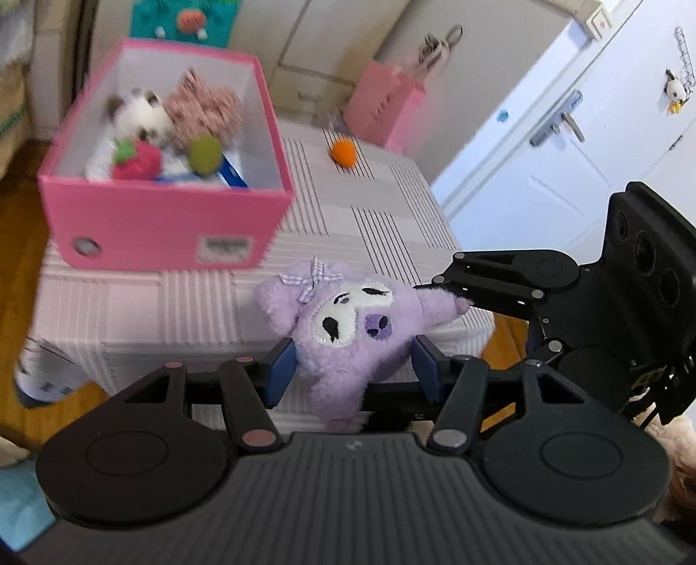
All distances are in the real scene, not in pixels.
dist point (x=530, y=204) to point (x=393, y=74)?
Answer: roughly 641 mm
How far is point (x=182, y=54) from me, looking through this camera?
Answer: roughly 319 mm
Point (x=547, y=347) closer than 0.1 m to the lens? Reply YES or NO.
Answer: NO
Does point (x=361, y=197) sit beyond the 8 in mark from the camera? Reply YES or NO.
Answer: YES
